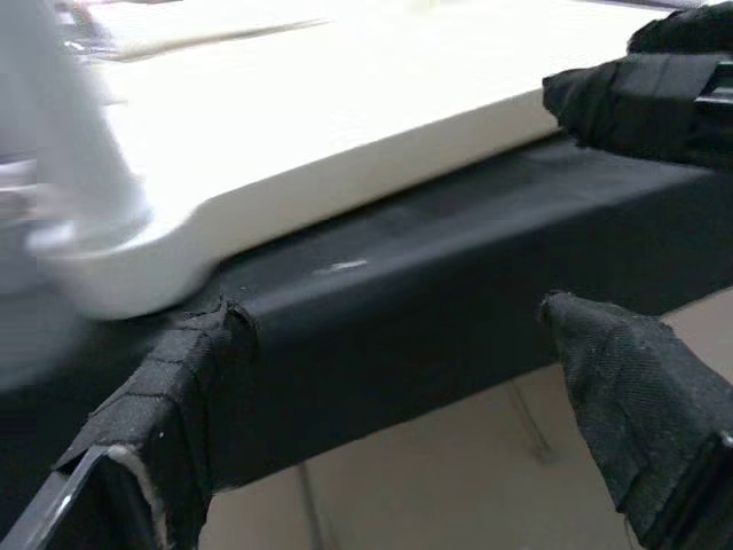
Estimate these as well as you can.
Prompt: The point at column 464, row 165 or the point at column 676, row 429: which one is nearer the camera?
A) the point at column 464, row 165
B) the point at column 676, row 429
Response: B)

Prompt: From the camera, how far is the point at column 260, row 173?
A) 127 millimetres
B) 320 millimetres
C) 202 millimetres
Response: C)

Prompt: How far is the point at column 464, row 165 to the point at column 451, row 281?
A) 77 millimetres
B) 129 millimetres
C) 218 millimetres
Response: A)

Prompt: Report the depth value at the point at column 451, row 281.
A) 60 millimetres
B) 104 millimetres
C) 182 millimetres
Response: C)

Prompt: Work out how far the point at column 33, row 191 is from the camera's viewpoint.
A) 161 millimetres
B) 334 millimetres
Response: A)

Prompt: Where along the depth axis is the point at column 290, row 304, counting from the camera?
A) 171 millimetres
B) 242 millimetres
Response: A)

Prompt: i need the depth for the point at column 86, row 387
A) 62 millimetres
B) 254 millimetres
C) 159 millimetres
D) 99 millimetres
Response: C)

